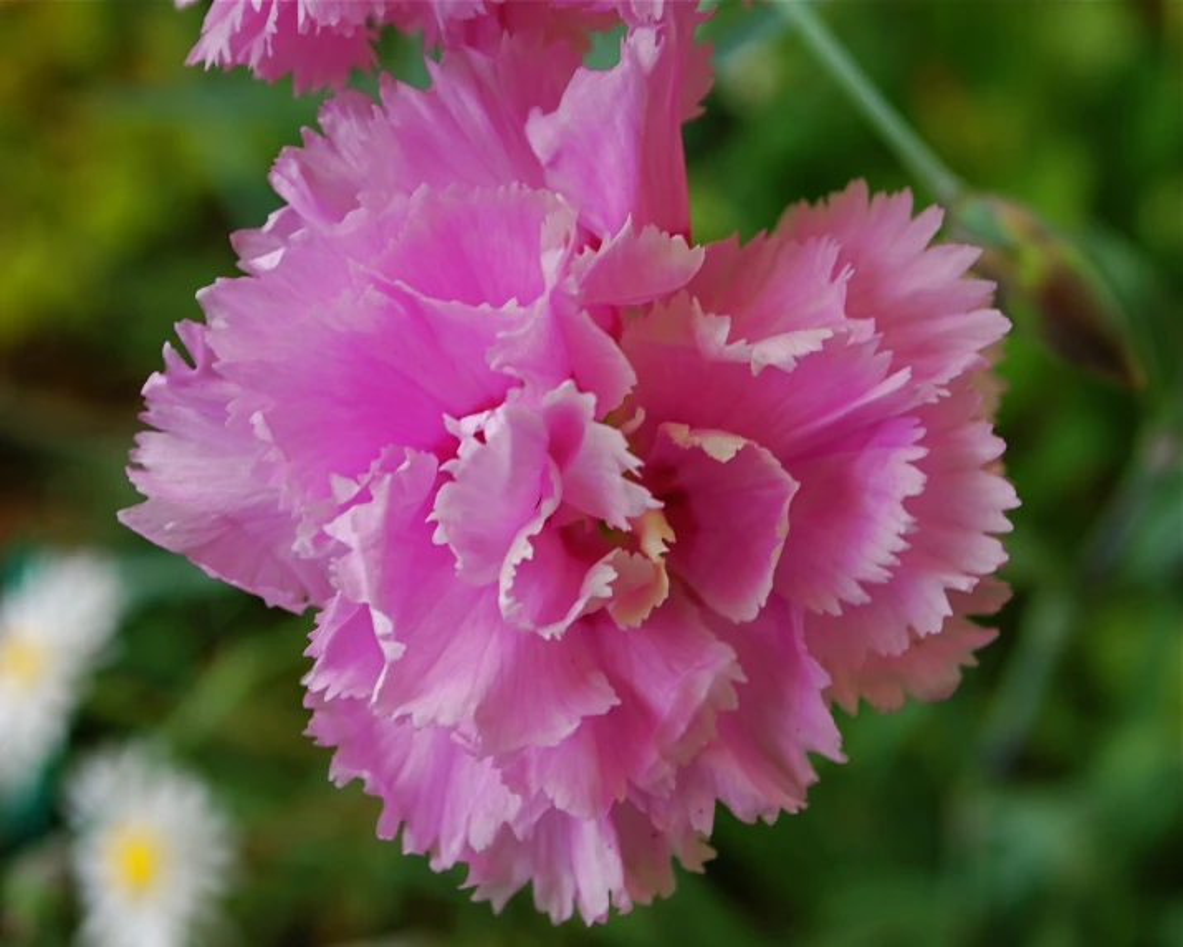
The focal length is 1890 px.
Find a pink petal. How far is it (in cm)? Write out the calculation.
Pixel: (932, 540)
Edge pixels: (842, 676), (988, 424)
Apparent size = √((988 − 842)² + (676 − 424)²) = 291 px
Physical size ≈ 1.5 cm
Distance from the camera = focal length × physical size ÷ apparent size = 1890 × 1.5 ÷ 291 = 9.7 cm
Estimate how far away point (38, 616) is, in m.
0.204
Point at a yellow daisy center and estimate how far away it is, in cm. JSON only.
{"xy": [136, 860], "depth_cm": 19.4}
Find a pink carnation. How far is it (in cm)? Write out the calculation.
Pixel: (579, 466)
Edge pixels: (275, 181), (897, 704)
Apparent size = √((897 − 275)² + (704 − 181)²) = 813 px
Physical size ≈ 4.2 cm
Distance from the camera = focal length × physical size ÷ apparent size = 1890 × 4.2 ÷ 813 = 9.8 cm
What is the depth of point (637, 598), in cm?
9.9
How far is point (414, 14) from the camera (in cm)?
10.1
